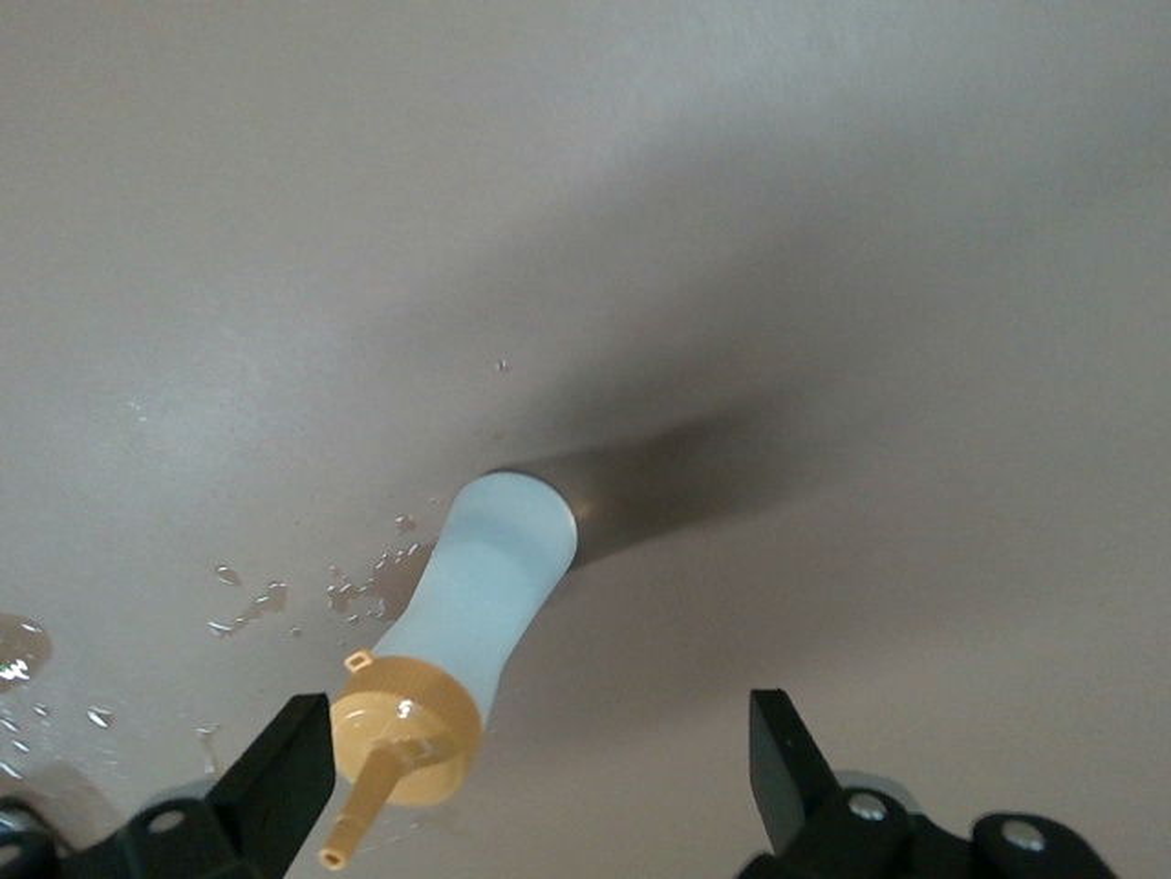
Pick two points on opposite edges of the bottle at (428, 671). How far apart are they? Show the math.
True size ~ 4.8 cm
Edges: (376, 645), (491, 702)
Size in the image = sqrt((491 - 376)**2 + (702 - 645)**2) = 128 px
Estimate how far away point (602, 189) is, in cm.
31.3
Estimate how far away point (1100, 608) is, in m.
0.348
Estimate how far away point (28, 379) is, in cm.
41.0
